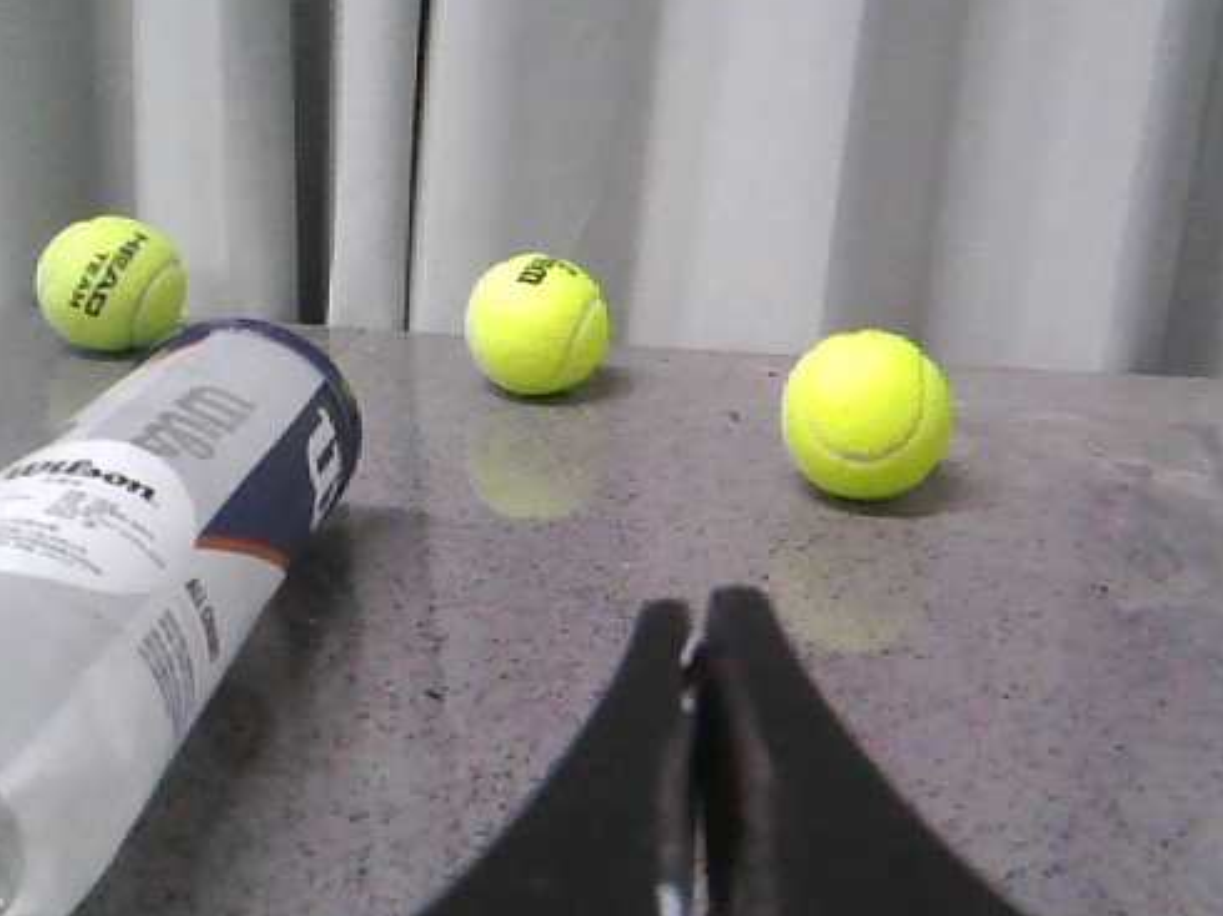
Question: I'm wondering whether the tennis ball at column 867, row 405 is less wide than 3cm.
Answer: no

